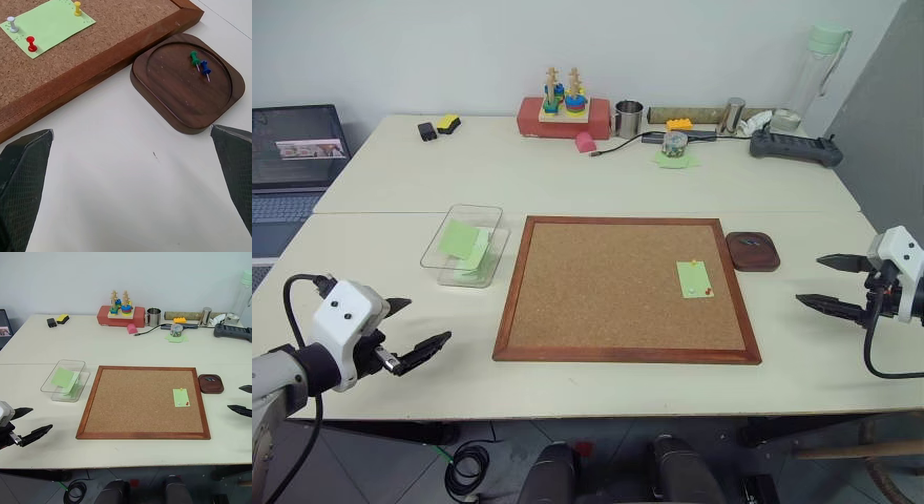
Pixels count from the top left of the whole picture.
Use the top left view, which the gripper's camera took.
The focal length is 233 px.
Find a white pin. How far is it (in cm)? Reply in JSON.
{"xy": [12, 24], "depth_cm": 20.5}
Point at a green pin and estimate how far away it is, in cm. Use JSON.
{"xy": [196, 59], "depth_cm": 21.9}
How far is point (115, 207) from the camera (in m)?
0.16
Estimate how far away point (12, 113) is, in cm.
17.1
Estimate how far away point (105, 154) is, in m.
0.18
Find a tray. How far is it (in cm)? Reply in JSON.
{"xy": [161, 84], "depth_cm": 20.5}
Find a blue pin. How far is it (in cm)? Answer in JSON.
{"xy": [206, 68], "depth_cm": 21.5}
